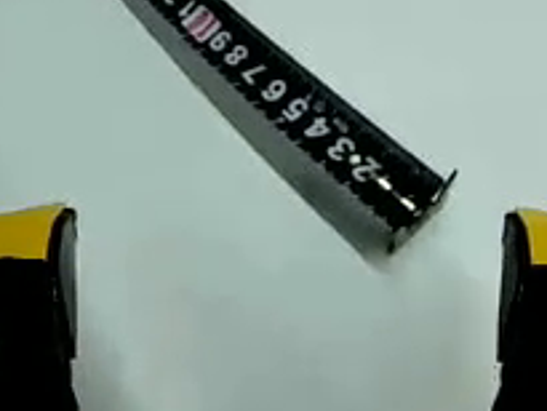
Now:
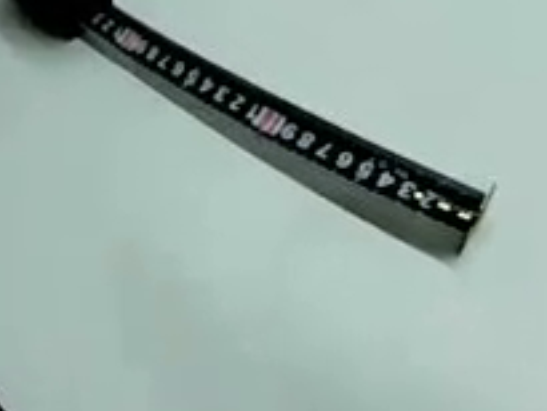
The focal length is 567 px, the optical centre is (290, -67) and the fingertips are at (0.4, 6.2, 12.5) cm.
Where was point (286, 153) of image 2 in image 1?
[208, 68]
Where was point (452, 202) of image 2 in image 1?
[397, 181]
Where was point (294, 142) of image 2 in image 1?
[222, 56]
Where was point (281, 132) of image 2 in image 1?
[211, 39]
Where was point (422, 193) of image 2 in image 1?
[361, 158]
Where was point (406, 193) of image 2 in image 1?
[340, 153]
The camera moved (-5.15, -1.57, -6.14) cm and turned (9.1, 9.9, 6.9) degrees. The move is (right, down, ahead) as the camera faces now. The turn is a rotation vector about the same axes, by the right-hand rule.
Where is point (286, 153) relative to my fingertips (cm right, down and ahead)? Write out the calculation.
Match in image 1: (208, 68)
Lens distortion: large, but it mostly cancels out here
Corrected for the turn = (208, 68) rotated by (-9.1, -9.9, -6.9) degrees = (121, 192)
Shift in x = 121 - 286 = -165 px
Pixels from centre = 121 - 290 = -169 px
Depth = (focal length × move right - pixels from centre × move ahead) / shift = (567 × (-5.15) - (-169) × (-6.14)) / (-165) = (-2920.05 - 1037.66) / (-165) = -3957.71 / (-165) = 24.0 cm
Right of the camera ≈ -0.2 cm
Down from the camera ≈ 9.8 cm
From the fingertips = (right, down, depth) - fingertips = (-0.2, 9.8, 24.0) - (0.4, 6.2, 12.5) = (-0.6, 3.6, 11.5) cm
Would closing now pinch that exact spot? no
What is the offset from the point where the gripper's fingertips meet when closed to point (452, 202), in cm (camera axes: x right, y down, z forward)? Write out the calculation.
Match in image 1: (397, 181)
Lens distortion: too large to triangulate
Depth by eye ≈ 20.5 cm
Right of the camera ≈ 6.6 cm
Down from the camera ≈ 10.9 cm
From the fingertips = (right, down, depth) - fingertips = (6.6, 10.9, 20.5) - (0.4, 6.2, 12.5) = (6.2, 4.7, 8.0) cm
Would closing now pinch that exact spot? no
